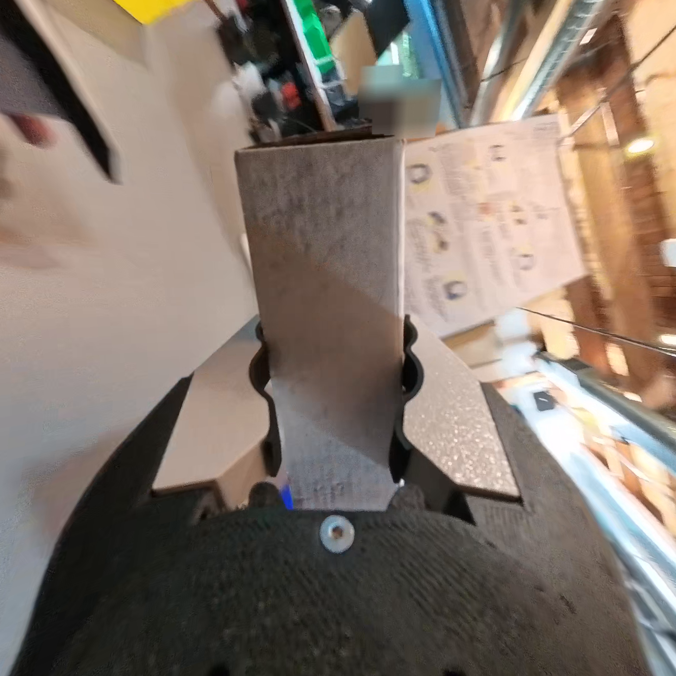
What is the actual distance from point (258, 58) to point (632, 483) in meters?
7.341

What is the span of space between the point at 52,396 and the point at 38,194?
151 millimetres

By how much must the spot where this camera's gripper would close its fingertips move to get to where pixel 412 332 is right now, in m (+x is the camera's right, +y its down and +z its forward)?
(0.030, 0.012, -0.036)

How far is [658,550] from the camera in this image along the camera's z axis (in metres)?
3.860

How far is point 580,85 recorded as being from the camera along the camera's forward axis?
11.113ft

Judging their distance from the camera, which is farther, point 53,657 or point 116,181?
point 116,181

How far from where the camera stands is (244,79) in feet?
2.115

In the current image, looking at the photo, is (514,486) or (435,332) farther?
(435,332)

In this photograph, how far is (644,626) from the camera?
15.099 feet

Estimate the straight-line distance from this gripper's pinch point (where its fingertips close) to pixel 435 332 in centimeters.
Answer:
31.2

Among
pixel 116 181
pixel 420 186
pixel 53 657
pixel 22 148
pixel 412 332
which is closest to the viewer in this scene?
pixel 53 657

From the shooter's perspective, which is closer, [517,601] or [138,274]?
[517,601]

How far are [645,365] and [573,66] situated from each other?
3772mm

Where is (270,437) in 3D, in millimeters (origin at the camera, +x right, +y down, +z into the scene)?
(-17, 25, 72)

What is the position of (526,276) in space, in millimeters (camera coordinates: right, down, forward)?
(308, -100, 464)

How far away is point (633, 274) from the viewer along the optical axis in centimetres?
351.5

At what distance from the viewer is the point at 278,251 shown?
9.4cm

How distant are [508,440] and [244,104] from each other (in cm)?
79.0

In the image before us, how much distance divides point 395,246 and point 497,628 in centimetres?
8.6

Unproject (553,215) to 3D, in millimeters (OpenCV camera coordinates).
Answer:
(370, -211, 488)

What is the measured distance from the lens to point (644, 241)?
3.341 meters

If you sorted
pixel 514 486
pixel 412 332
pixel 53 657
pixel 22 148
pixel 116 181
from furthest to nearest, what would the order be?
pixel 116 181 > pixel 22 148 > pixel 412 332 > pixel 514 486 > pixel 53 657

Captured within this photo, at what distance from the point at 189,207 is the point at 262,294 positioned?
33.6 cm

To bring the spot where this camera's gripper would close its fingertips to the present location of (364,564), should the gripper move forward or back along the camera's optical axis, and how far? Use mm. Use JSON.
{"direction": "back", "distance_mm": 106}

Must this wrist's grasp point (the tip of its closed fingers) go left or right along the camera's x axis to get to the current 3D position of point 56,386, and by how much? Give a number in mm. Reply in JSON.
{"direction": "left", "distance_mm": 185}

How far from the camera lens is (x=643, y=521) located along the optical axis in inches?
165.41

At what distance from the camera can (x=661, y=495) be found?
4.048 meters
